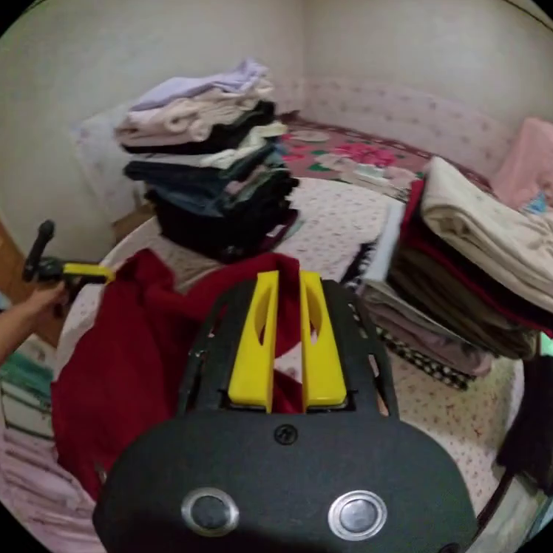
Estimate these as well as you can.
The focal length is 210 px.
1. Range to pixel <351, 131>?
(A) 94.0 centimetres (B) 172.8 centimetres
(B) 172.8 centimetres
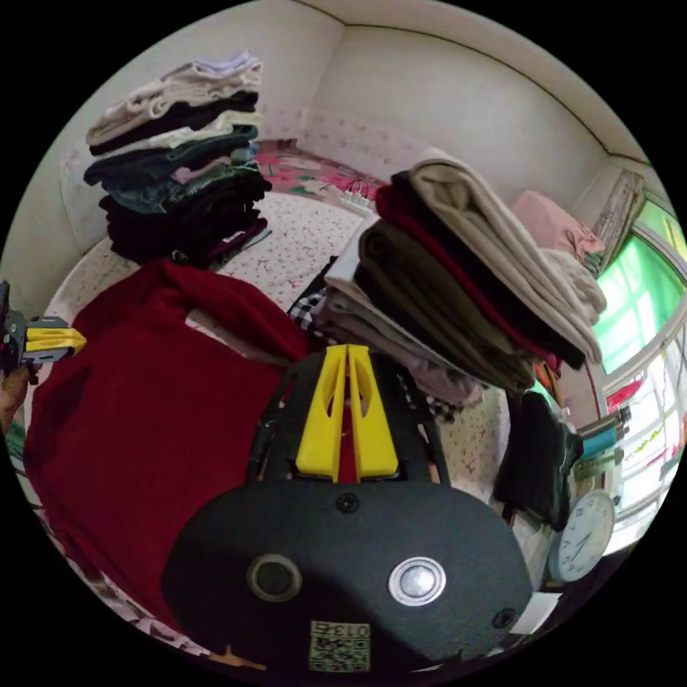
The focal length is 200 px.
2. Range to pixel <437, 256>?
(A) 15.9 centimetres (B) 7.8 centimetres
(A) 15.9 centimetres
